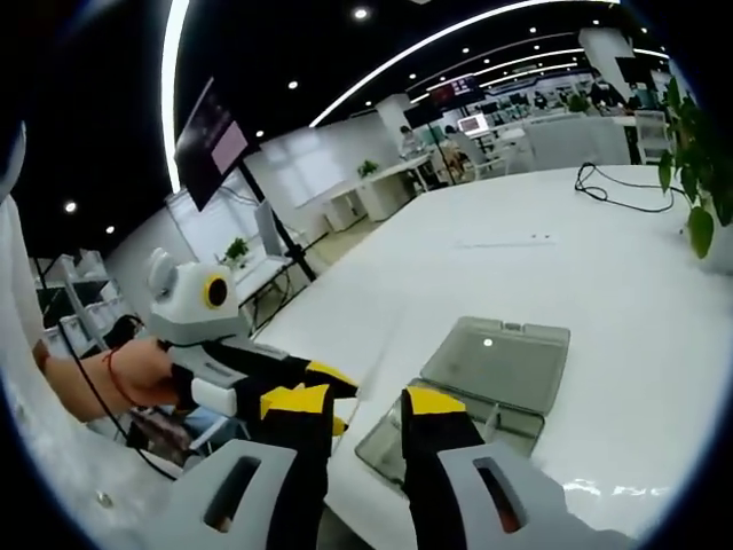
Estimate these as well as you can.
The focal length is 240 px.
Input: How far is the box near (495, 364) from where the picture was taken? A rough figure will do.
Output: About 242 mm
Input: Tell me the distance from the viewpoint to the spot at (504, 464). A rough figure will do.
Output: About 45 mm
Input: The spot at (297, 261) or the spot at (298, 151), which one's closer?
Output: The spot at (297, 261)
